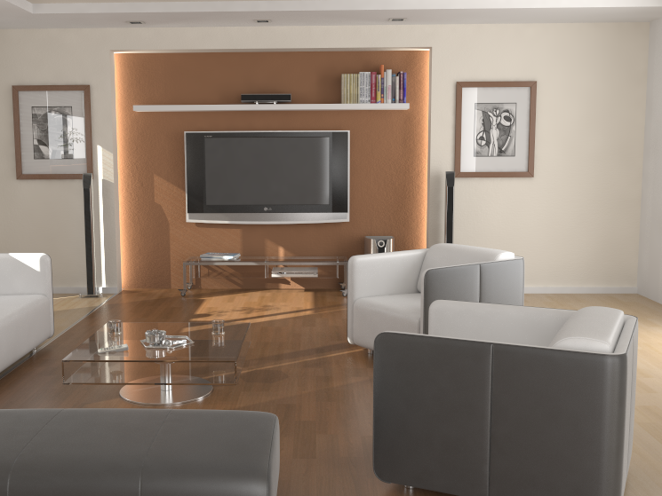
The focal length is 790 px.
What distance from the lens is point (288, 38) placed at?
23.9ft

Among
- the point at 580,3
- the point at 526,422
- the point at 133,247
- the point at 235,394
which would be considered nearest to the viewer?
the point at 526,422

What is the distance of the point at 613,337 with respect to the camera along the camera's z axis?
114 inches

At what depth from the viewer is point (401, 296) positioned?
536cm

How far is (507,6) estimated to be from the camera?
6.52 meters

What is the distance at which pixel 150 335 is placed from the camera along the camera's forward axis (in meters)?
4.27

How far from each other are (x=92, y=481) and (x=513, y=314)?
1.96 metres

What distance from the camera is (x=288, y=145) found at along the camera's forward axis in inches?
298

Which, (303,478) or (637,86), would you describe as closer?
(303,478)

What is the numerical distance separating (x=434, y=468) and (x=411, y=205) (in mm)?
4889

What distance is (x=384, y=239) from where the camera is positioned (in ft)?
24.5

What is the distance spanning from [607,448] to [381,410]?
0.83 metres

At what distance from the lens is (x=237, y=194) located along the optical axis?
300 inches

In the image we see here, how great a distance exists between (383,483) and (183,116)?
517cm

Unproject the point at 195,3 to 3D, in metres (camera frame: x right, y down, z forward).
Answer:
(-1.12, -2.02, 6.46)

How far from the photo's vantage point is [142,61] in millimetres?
7533

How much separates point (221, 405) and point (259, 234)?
369 cm

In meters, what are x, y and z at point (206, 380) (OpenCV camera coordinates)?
(-0.65, 0.69, 4.06)

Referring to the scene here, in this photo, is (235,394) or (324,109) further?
(324,109)

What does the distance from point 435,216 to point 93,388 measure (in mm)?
3997

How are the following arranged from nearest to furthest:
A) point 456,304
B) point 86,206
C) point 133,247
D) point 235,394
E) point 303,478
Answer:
1. point 303,478
2. point 456,304
3. point 235,394
4. point 86,206
5. point 133,247

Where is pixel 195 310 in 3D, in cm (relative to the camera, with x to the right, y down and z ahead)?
(-117, 54, 672)
